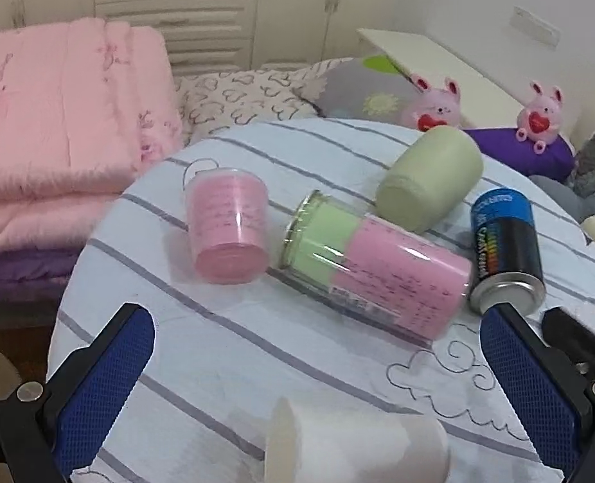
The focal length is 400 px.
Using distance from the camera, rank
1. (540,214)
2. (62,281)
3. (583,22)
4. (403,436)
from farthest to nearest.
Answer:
1. (583,22)
2. (62,281)
3. (540,214)
4. (403,436)

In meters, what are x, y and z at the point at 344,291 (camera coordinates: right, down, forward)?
(0.032, 0.036, 0.277)

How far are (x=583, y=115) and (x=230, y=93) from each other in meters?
1.187

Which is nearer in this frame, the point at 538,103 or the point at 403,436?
the point at 403,436

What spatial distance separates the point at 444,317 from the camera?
253 mm

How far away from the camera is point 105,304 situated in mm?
270

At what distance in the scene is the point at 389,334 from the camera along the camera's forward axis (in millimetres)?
288

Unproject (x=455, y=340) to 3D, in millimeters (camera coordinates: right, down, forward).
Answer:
(123, 81, 289)

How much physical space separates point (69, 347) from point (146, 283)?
0.261 ft

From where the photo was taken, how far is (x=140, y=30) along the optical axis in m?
1.201

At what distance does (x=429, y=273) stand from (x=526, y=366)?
177 millimetres

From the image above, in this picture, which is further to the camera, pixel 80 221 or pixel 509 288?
pixel 80 221

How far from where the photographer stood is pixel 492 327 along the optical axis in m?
0.103

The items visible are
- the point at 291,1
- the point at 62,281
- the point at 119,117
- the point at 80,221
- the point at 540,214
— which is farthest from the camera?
the point at 291,1

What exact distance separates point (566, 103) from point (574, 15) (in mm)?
320

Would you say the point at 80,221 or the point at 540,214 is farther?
the point at 80,221

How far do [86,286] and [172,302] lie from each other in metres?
0.073

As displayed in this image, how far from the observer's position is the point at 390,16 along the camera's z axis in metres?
1.904

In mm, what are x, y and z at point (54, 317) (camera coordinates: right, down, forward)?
(-640, 219, 894)

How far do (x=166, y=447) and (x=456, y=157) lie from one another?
339 millimetres

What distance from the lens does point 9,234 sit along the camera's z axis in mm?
622

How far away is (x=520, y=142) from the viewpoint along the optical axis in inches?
32.02

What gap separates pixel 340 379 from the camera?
25.9 cm
